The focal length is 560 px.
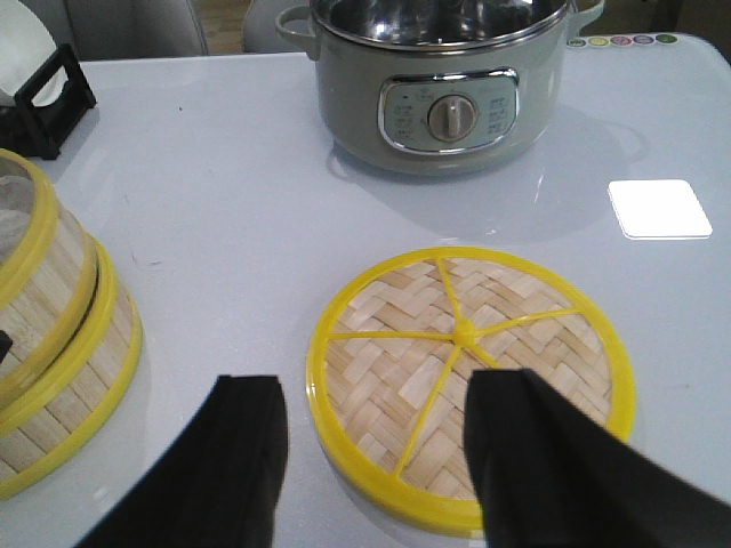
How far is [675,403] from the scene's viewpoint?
14.84 inches

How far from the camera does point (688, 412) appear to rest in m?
0.37

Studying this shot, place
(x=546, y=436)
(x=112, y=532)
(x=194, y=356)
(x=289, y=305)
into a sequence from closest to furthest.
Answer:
1. (x=112, y=532)
2. (x=546, y=436)
3. (x=194, y=356)
4. (x=289, y=305)

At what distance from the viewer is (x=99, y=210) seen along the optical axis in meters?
0.56

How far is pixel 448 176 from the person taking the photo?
0.56 m

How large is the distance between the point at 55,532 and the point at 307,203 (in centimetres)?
32.6

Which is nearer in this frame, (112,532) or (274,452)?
(112,532)

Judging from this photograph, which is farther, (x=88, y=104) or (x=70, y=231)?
(x=88, y=104)

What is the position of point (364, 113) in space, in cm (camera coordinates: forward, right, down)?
(50.3, 0.3, -13.2)

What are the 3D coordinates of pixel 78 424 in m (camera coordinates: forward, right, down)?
(0.373, -0.186, 0.107)

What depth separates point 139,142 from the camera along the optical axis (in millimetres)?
636

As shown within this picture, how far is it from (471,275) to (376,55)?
19.5 cm

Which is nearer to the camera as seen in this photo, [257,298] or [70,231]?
[70,231]

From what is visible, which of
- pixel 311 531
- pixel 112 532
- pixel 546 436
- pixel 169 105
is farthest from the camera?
pixel 169 105

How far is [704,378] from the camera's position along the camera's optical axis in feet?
1.27

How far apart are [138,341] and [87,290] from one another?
0.253 ft

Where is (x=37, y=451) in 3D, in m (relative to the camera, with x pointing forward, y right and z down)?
(0.355, -0.204, 0.120)

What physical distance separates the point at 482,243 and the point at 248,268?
0.674 ft

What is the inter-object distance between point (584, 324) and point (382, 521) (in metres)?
0.19

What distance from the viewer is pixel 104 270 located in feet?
1.34

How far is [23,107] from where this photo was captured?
1.893ft

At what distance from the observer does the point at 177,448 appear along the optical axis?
0.275ft

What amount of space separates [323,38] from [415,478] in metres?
0.37
